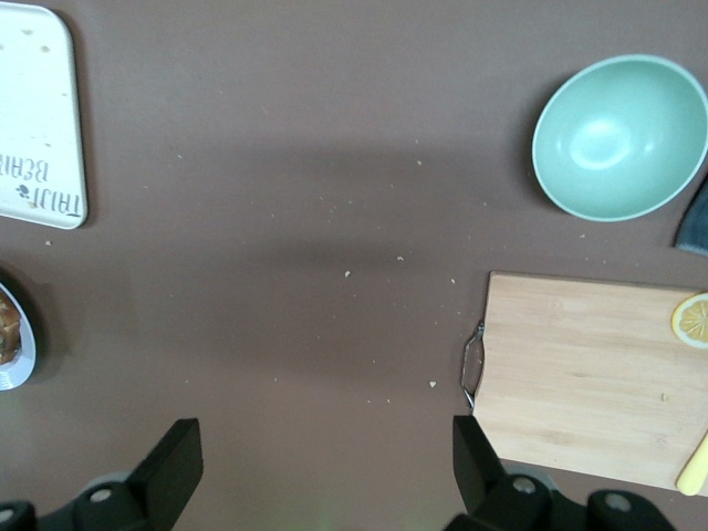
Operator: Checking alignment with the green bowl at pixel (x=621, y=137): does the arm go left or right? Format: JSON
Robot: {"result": "right"}
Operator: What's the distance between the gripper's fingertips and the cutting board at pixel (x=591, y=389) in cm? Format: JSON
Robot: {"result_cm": 41.6}
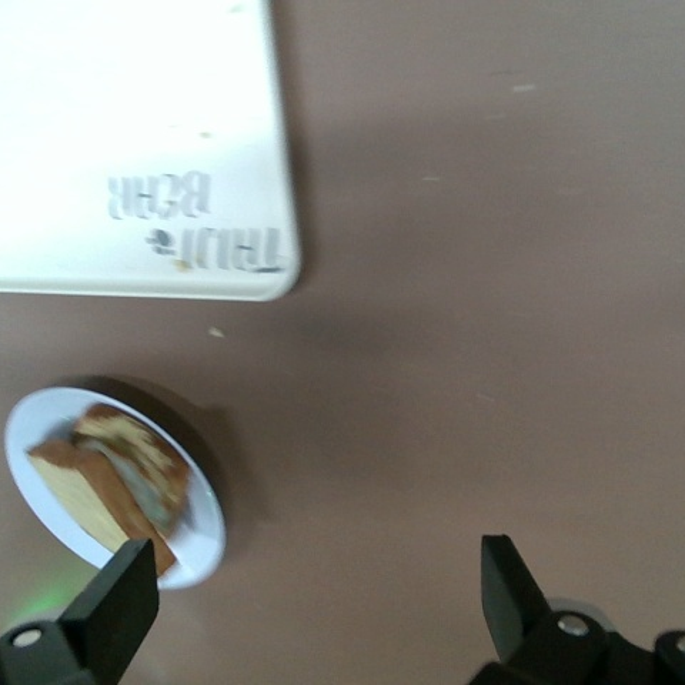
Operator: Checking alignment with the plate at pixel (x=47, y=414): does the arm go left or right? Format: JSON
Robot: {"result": "left"}
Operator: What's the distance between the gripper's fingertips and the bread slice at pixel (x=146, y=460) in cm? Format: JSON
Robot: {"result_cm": 29.8}
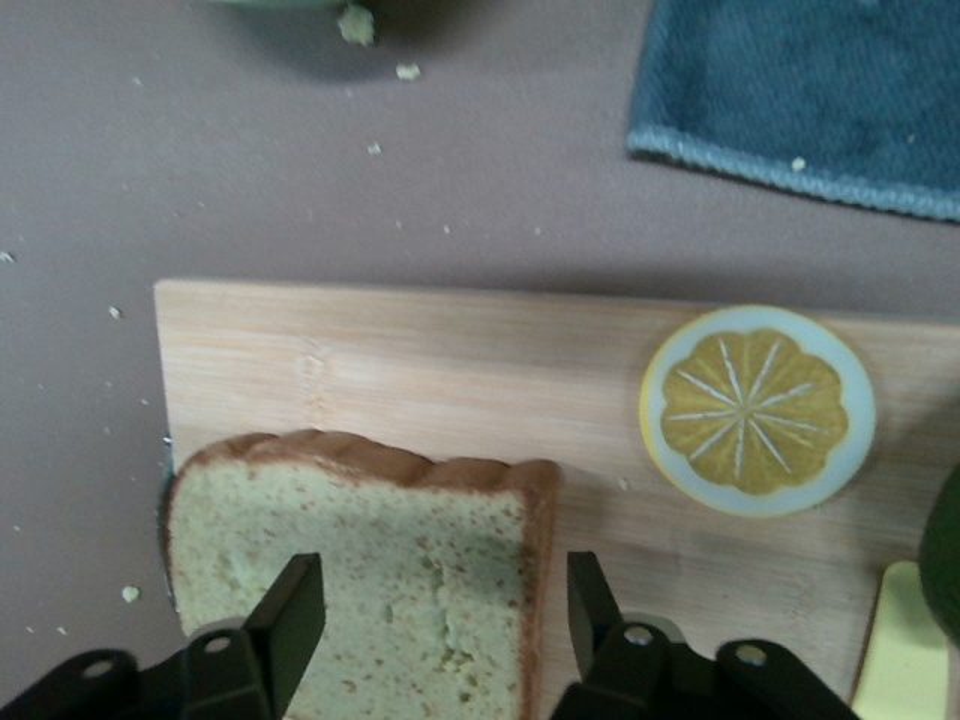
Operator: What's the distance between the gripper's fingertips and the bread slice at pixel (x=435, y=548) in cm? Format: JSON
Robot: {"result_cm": 1.4}
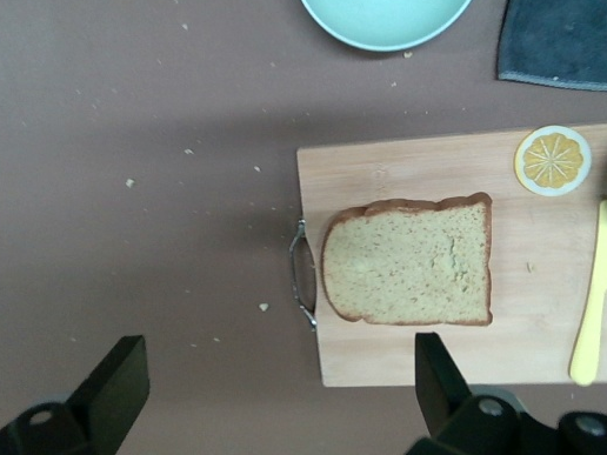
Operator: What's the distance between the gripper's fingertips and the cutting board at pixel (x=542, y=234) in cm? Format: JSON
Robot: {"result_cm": 30.2}
